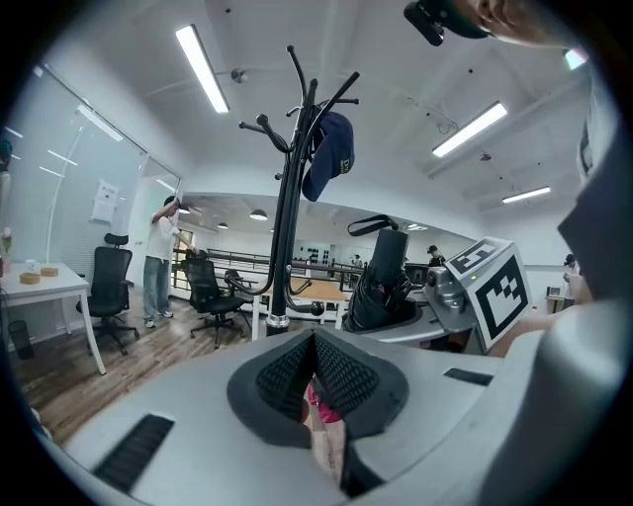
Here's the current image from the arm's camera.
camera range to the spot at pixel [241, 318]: 2.17 m
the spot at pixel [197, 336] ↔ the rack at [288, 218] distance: 2.10 m
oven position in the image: No oven in this image
